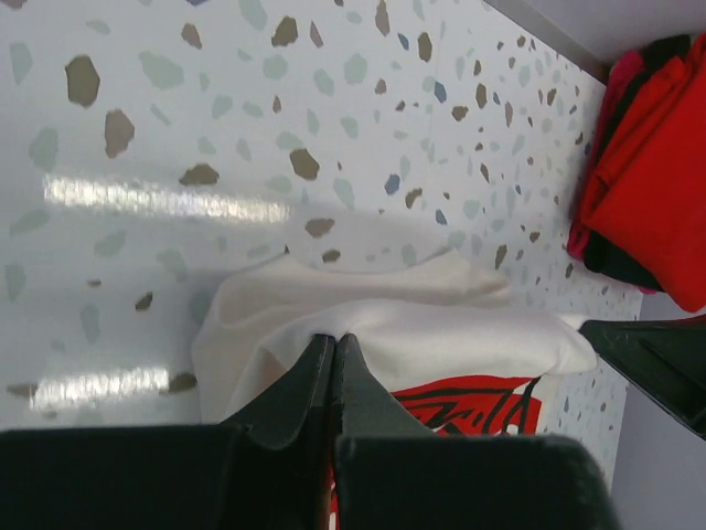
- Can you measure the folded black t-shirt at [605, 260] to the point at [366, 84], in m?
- Around 0.335m, point to point.
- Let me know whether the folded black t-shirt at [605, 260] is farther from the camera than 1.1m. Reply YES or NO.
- NO
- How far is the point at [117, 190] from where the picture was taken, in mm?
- Depth: 192mm.
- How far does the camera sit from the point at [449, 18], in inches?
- I'd say 12.1in.
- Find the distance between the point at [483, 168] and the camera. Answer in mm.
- Depth: 357mm.
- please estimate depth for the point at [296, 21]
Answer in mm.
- Somewhere near 235mm.
